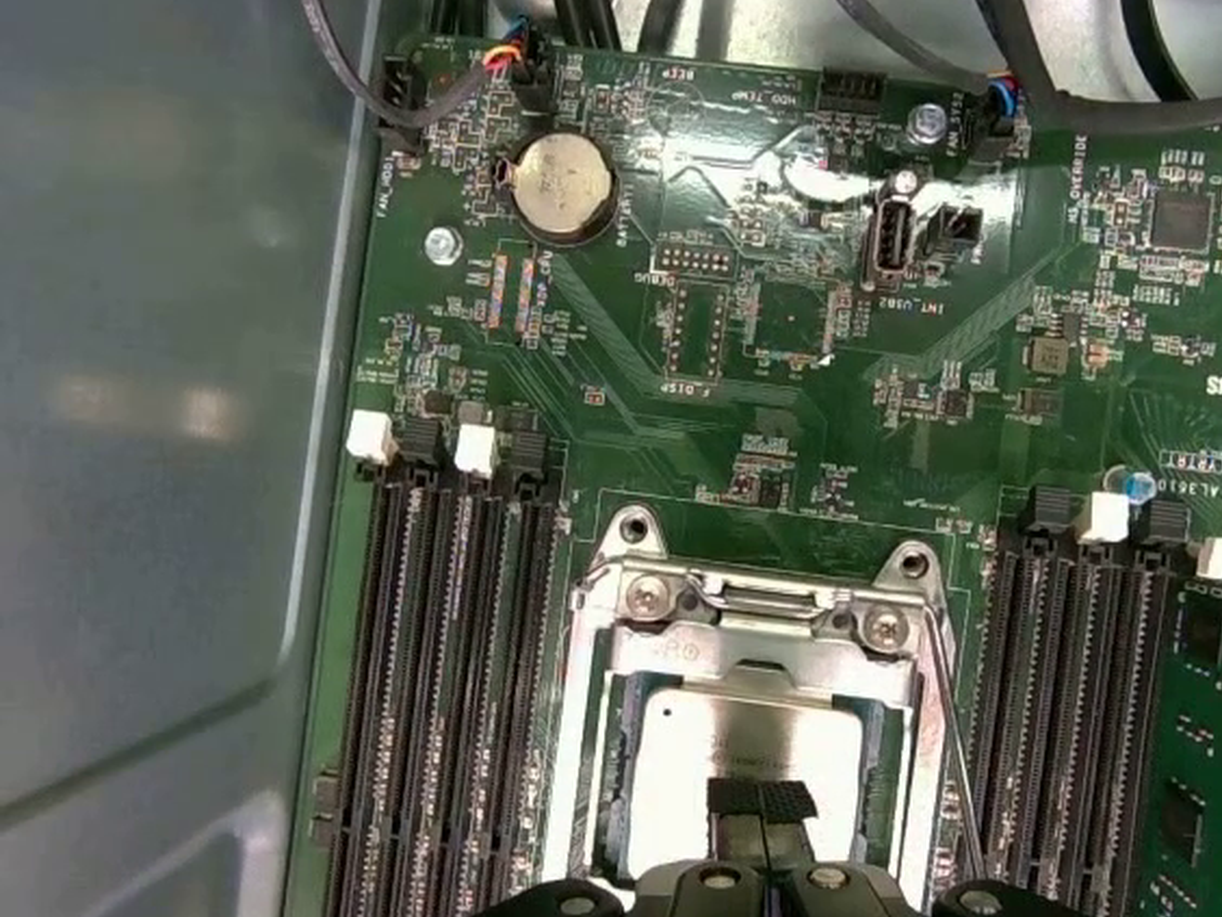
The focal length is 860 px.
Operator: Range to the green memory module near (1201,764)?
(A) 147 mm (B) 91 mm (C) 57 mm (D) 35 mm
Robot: A
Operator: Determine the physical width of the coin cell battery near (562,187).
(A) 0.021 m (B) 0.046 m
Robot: A
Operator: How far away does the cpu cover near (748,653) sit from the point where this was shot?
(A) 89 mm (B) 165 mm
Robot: B
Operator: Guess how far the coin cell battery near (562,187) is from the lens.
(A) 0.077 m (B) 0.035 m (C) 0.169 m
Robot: C
